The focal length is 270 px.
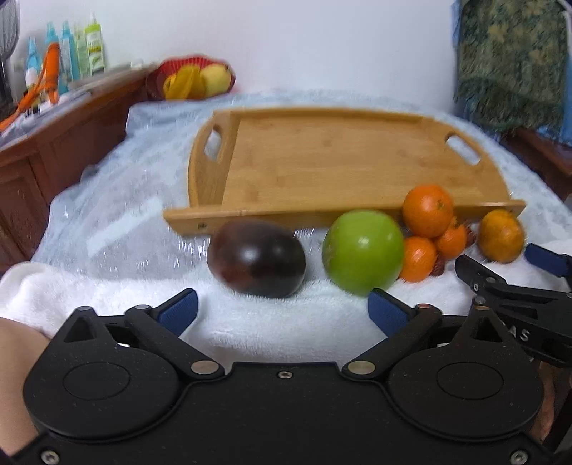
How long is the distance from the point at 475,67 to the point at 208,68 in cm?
76.2

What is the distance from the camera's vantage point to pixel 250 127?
0.375 metres

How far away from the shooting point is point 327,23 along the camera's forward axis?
1.921 ft

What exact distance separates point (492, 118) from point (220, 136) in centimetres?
80.7

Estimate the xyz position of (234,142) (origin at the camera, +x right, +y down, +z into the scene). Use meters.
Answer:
(-0.065, -0.108, 0.335)

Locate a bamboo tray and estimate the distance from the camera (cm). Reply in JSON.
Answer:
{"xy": [321, 168], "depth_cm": 28.5}

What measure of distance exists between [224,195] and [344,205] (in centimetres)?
11.4

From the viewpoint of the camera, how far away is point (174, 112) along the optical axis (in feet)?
1.471

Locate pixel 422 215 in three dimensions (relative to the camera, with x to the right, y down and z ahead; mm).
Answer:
(102, -7, 179)

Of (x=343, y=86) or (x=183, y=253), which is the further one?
(x=343, y=86)

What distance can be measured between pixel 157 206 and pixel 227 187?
78mm

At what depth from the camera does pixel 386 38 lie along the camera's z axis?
603 millimetres

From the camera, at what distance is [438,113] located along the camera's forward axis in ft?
1.960

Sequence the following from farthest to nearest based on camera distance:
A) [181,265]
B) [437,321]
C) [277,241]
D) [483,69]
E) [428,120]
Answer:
1. [483,69]
2. [428,120]
3. [181,265]
4. [277,241]
5. [437,321]

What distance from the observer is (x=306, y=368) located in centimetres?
6.1

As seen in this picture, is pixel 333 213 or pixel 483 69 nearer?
pixel 333 213

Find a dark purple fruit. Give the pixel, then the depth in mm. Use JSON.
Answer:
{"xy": [257, 263], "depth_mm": 144}

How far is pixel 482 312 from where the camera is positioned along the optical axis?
0.076 m

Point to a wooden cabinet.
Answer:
(53, 150)

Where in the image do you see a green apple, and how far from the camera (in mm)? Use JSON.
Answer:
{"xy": [363, 251], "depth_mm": 161}

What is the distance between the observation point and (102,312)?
0.150m
